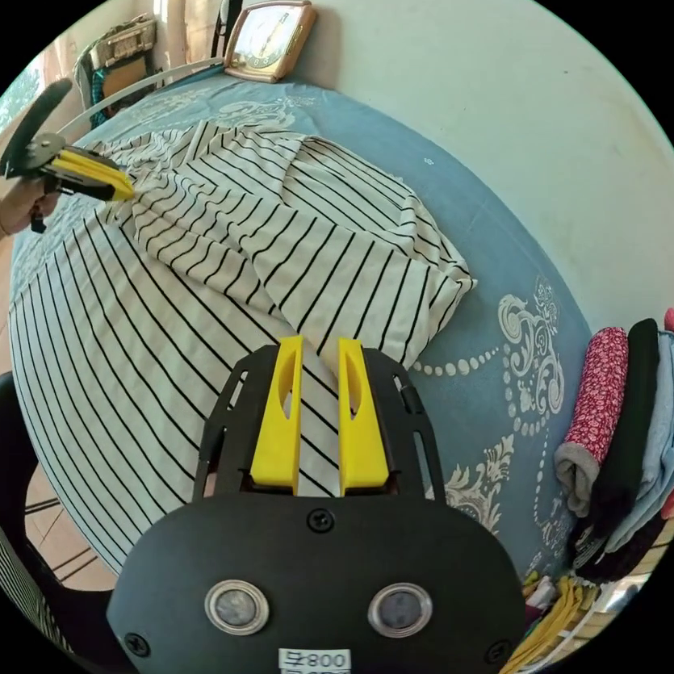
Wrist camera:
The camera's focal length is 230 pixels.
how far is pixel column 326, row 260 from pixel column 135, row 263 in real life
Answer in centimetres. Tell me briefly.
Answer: My estimate is 24 centimetres.
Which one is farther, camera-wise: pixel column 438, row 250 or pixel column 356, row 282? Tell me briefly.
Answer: The farther one is pixel column 438, row 250.
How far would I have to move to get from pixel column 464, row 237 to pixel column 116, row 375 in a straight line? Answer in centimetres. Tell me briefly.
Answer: Looks like 53 centimetres.
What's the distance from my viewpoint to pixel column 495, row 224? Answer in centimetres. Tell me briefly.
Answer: Looks like 39 centimetres.
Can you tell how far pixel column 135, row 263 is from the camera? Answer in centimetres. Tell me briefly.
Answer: Its depth is about 20 centimetres.
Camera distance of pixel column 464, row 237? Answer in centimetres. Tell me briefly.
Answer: Roughly 34 centimetres from the viewpoint.
